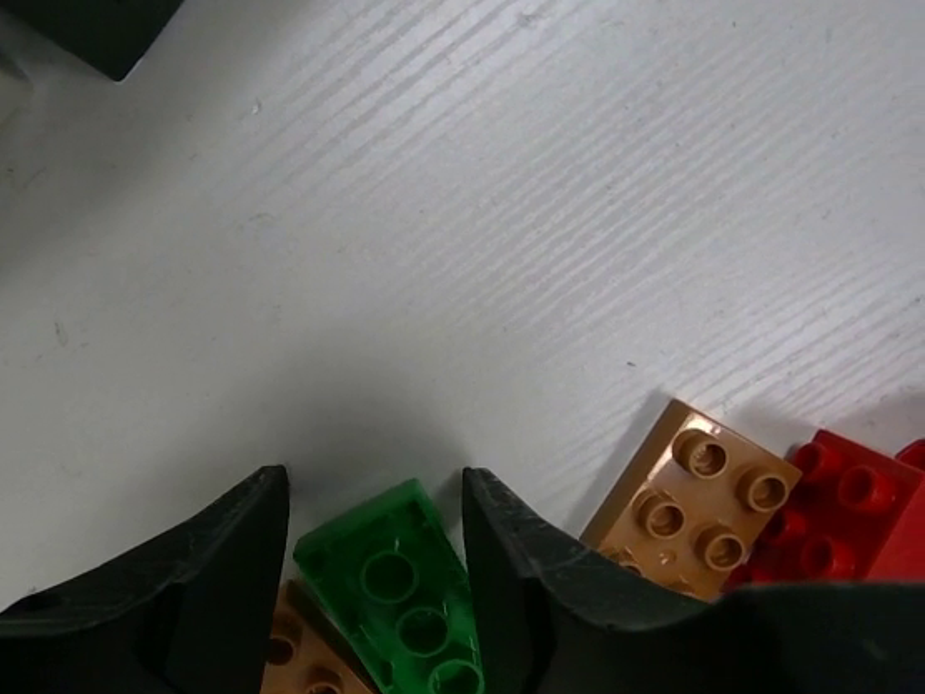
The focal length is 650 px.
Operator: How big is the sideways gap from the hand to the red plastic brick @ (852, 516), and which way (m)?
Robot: 0.099 m to the right
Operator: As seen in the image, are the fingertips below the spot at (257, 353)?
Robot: yes
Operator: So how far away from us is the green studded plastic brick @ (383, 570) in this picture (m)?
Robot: 0.144 m
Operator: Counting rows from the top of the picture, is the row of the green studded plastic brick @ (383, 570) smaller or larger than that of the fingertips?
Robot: larger
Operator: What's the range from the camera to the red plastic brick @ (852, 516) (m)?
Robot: 0.131 m
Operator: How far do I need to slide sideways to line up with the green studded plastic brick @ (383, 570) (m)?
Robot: 0.003 m to the right
